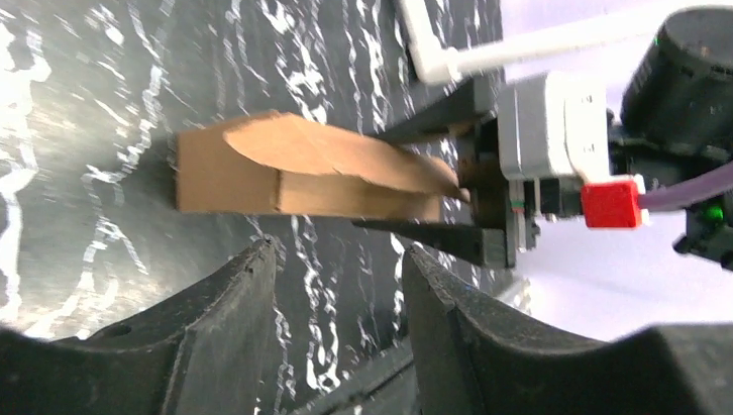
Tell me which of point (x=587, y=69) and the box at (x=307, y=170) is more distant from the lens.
Point (x=587, y=69).
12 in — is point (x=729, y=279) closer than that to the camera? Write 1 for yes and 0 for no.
0
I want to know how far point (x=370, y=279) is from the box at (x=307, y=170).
Roughly 9.7 in.
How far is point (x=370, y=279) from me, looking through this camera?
Roughly 17.3 in.
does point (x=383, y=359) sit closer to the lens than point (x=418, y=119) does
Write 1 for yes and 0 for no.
0
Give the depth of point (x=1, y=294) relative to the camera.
Roughly 7.8 in.
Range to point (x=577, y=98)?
Roughly 6.8 in.
